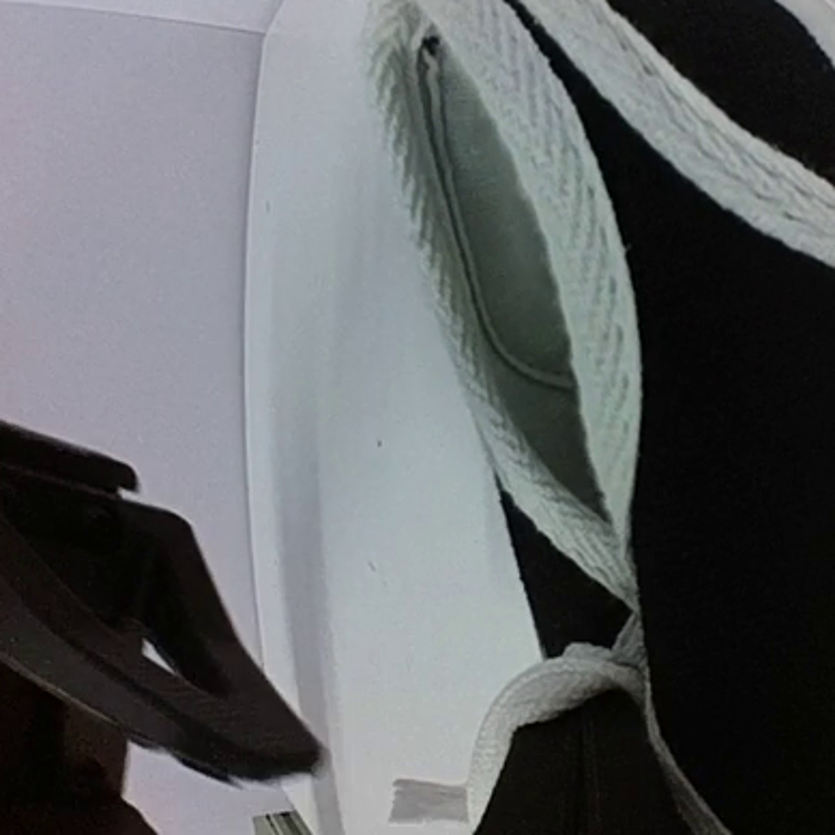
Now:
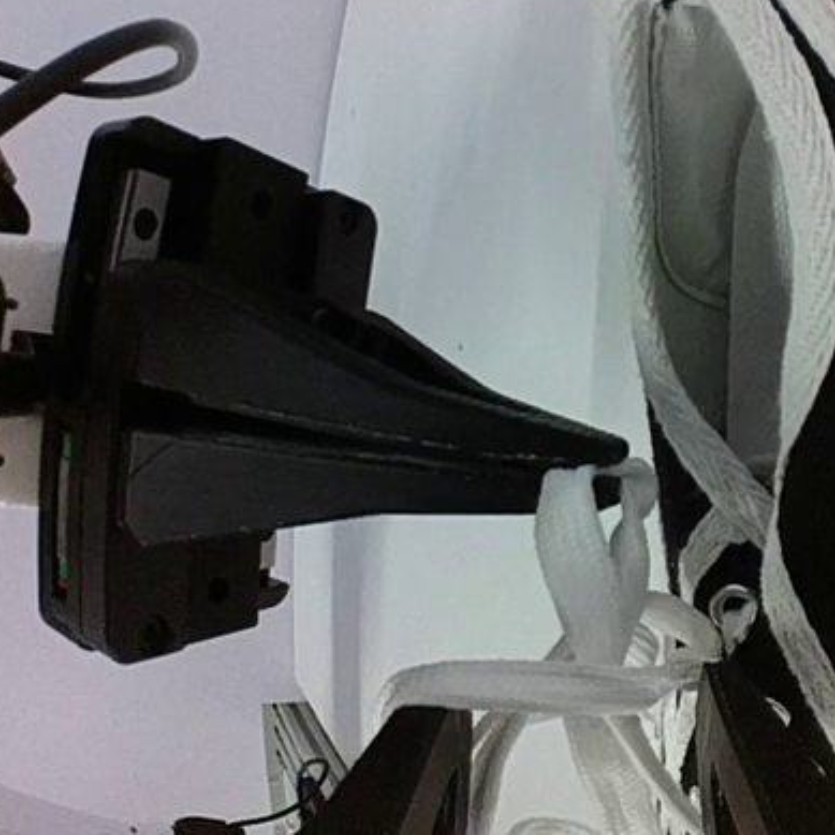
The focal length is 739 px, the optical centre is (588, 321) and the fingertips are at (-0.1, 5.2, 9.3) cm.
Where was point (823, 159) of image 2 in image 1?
[592, 213]
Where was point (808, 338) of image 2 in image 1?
[605, 450]
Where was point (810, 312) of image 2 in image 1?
[601, 419]
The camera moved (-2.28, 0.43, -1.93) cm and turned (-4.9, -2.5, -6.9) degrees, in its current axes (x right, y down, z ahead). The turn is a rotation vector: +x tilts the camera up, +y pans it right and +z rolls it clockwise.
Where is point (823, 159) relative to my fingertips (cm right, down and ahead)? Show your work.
Same point in image 1: (592, 213)
Lens distortion: small
With the camera's turn undone = (592, 213) rotated by (4.9, 2.5, 6.9) degrees = (642, 151)
Disparity in x = 642 - 823 = -181 px
Pixels from centre = 642 - 588 = 54 px
Depth = (focal length * move right - pixels from centre * move ahead) / disparity = (739 * (-2.28) - 54 * (-1.93)) / (-181) = (-1684.92 - (-104.22)) / (-181) = -1580.7 / (-181) = 8.7 cm
Right of the camera ≈ 2.9 cm
Down from the camera ≈ -2.0 cm
Offset = (right, down, depth) - fingertips = (2.9, -2.0, 8.7) - (-0.1, 5.2, 9.3) = (3.0, -7.2, -0.6) cm
Between the fingers? no
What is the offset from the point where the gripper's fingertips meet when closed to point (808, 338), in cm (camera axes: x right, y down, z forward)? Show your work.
Same point in image 1: (605, 450)
Lens distortion: small
With the camera's turn undone = (605, 450) rotated by (4.9, 2.5, 6.9) degrees = (625, 389)
Disparity in x = 625 - 808 = -183 px
Pixels from centre = 625 - 588 = 37 px
Depth = (focal length * move right - pixels from centre * move ahead) / disparity = (739 * (-2.28) - 37 * (-1.93)) / (-183) = (-1684.92 - (-71.41)) / (-183) = -1613.51 / (-183) = 8.8 cm
Right of the camera = (x - centre x) * depth / focal length = (808 - 588) * 8.8 / 739 = 2.6 cm
Down from the camera = (y - centre y) * depth / focal length = (338 - 321) * 8.8 / 739 = 0.2 cm
Offset = (right, down, depth) - fingertips = (2.6, 0.2, 8.8) - (-0.1, 5.2, 9.3) = (2.7, -5.0, -0.5) cm
Between the fingers? no
